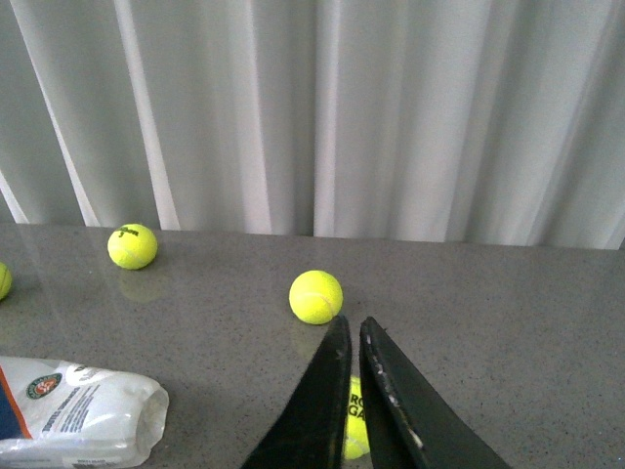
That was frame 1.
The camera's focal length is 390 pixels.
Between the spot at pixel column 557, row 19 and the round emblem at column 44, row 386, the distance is 71.4 cm.
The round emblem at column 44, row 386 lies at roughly 33.0 cm from the camera.
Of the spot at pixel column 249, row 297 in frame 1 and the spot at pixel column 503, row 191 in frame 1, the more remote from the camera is the spot at pixel column 503, row 191 in frame 1.
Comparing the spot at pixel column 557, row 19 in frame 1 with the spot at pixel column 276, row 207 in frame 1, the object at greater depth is the spot at pixel column 276, row 207 in frame 1.
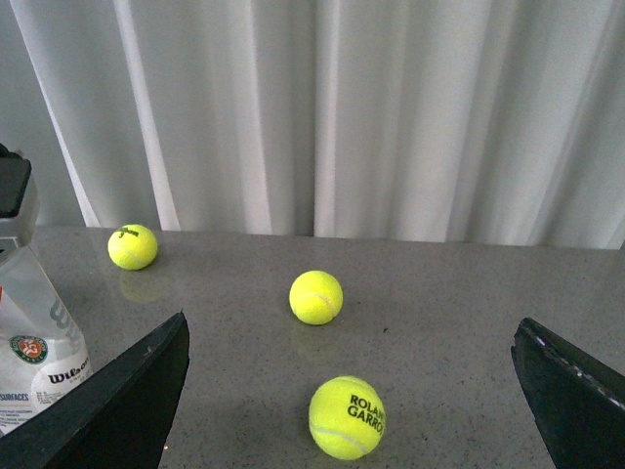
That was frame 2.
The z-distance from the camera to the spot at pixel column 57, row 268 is 60.4 cm.
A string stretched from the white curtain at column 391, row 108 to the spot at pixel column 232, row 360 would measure 42.5 cm.
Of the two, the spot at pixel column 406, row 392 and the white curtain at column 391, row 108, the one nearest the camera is the spot at pixel column 406, row 392.
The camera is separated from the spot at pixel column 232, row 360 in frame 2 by 44.8 cm.
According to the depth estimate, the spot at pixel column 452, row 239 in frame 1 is 71.6 cm from the camera.
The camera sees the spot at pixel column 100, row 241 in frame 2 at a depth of 67.0 cm.
